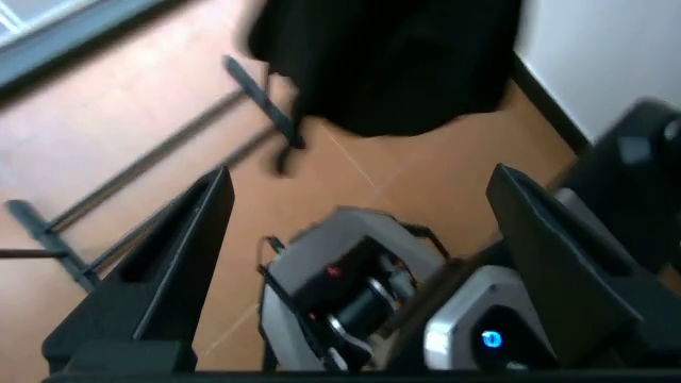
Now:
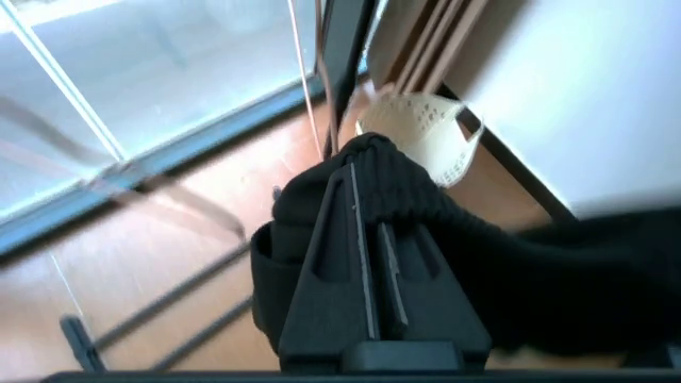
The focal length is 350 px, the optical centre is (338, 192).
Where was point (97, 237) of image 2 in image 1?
[25, 117]
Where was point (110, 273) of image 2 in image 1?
[51, 155]
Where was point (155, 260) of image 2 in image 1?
[101, 139]
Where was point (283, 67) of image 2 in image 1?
out of view
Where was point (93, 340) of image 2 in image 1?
[48, 222]
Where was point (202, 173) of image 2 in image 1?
[139, 42]
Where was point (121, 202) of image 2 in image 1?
[46, 77]
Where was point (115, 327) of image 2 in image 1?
[70, 208]
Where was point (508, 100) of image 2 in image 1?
out of view
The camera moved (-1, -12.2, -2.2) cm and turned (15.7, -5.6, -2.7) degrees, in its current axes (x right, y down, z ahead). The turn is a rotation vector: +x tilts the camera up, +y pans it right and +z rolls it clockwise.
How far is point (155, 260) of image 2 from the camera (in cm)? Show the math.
Same point in image 1: (101, 139)
Lens distortion: small
Corrected for the turn = (101, 139) rotated by (-15.7, 5.6, 2.7) degrees = (150, 226)
Disparity in y = 226 − 260 = -34 px
Pixels from centre = 226 − 192 = 34 px
Depth = (focal length × move down − pixels from centre × move ahead) ÷ disparity = (350 × (-12.2) − 34 × (-2.2)) ÷ (-34) = (-4270 − (-74.8)) ÷ (-34) = -4195.2 ÷ (-34) = 123.4 cm
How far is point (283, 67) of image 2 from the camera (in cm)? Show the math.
Same point in image 1: out of view, so can't triangulate
Depth by eye ≈ 148.6 cm
